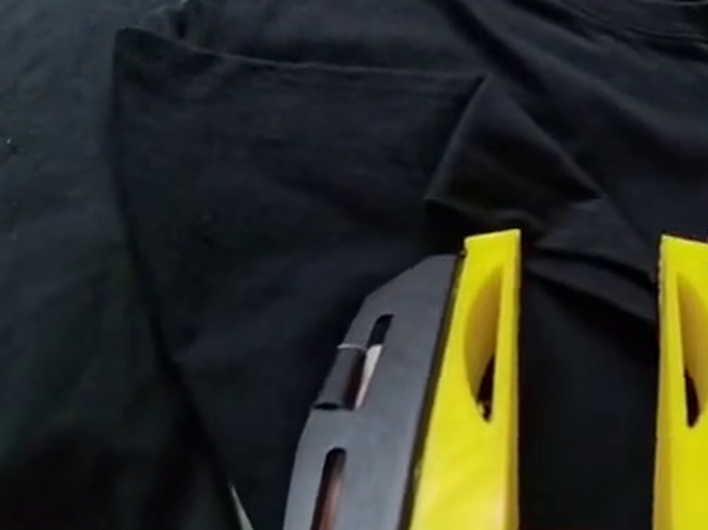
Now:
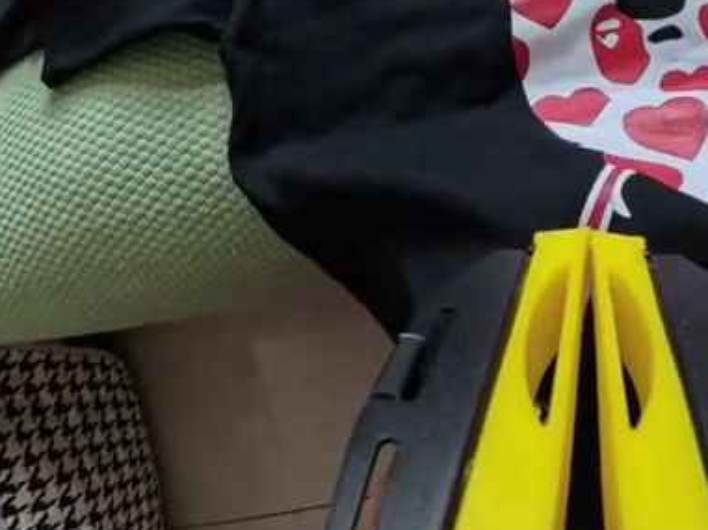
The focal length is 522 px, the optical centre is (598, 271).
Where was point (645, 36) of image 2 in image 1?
out of view
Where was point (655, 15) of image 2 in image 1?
out of view
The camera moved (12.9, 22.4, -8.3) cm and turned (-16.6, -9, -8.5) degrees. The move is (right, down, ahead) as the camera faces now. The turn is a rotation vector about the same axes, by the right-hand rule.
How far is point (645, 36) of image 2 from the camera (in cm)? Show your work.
Match in image 1: out of view, so can't triangulate
Depth by eye ≈ 27.5 cm
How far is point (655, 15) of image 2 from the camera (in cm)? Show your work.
Match in image 1: out of view, so can't triangulate
Depth by eye ≈ 27.4 cm
